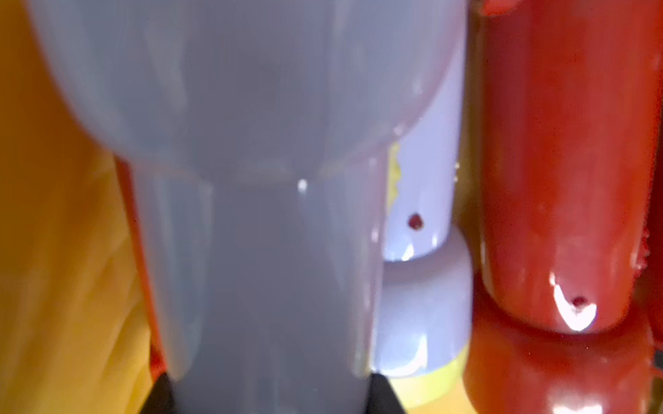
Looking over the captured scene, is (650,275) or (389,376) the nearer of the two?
(389,376)

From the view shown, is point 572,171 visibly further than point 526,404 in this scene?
No

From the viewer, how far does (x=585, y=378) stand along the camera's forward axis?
4.83 inches

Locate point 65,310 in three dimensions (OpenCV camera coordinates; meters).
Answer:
(-0.058, 0.021, 0.098)

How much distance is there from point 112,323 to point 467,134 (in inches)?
4.09

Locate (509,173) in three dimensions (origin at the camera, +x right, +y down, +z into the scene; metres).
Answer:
(0.040, -0.008, 0.110)

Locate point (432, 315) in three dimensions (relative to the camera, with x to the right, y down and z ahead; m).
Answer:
(0.022, 0.022, 0.111)

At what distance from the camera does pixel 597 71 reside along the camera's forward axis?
0.10 m

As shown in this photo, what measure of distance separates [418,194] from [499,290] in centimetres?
4.0

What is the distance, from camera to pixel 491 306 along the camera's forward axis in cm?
13.0

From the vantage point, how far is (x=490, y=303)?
13.0cm

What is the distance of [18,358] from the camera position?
0.08 m

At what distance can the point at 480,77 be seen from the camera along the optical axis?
110 millimetres

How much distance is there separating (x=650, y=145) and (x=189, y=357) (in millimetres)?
102

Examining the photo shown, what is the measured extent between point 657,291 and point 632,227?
3.3 centimetres

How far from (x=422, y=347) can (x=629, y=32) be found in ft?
0.24

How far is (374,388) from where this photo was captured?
0.09 metres

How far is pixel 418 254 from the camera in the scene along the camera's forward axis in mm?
108

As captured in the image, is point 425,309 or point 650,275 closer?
point 425,309

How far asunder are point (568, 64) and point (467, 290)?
5.3cm

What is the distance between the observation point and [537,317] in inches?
4.76
